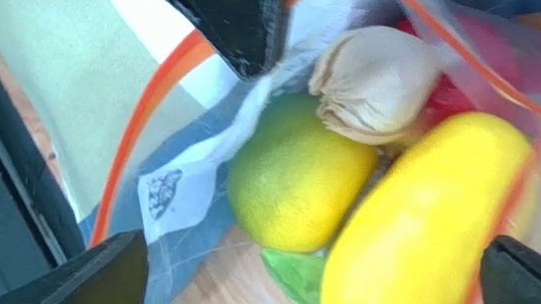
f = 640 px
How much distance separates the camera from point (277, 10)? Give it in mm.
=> ~183 millimetres
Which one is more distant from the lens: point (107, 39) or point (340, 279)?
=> Point (107, 39)
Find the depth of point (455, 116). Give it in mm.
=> ~253 millimetres
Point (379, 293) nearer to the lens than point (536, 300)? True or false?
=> False
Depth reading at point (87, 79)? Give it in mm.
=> ~333 millimetres
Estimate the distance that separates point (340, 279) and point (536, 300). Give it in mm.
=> ~146 millimetres
